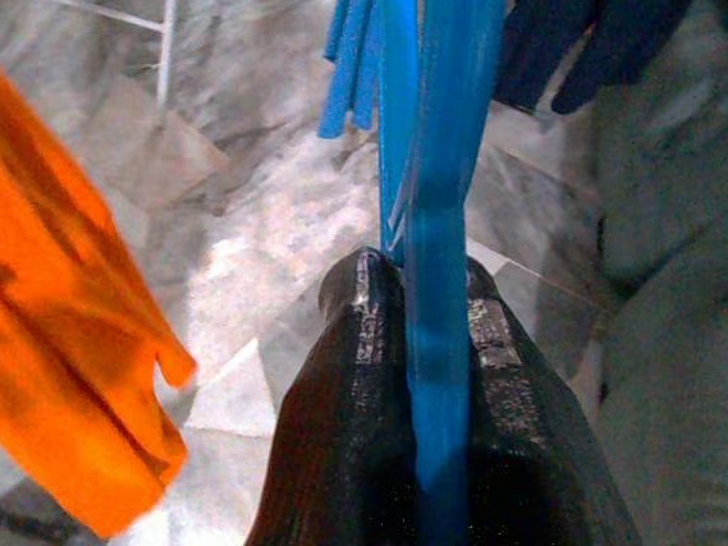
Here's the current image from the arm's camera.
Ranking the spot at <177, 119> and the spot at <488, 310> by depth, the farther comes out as the spot at <177, 119>.
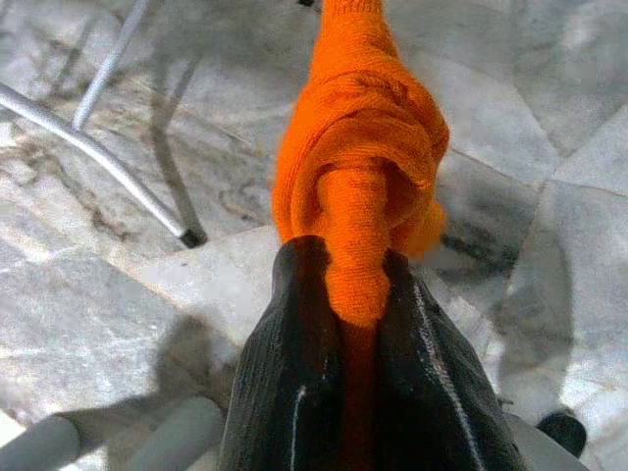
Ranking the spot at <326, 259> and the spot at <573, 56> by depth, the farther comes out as the spot at <573, 56>.
